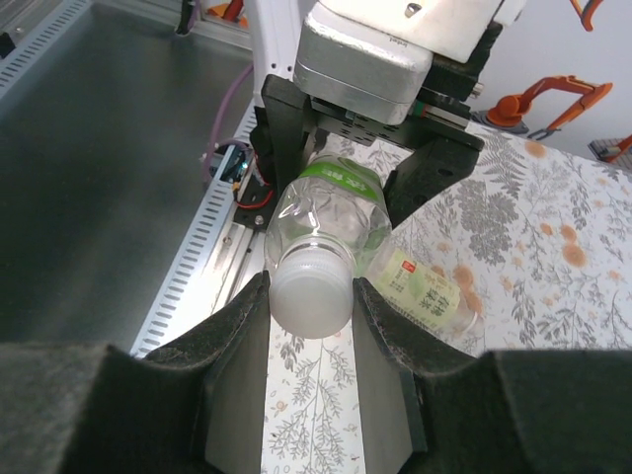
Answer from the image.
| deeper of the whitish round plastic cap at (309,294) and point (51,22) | Point (51,22). |
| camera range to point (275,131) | 199 millimeters. |
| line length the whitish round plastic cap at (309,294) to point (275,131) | 98 millimeters. |
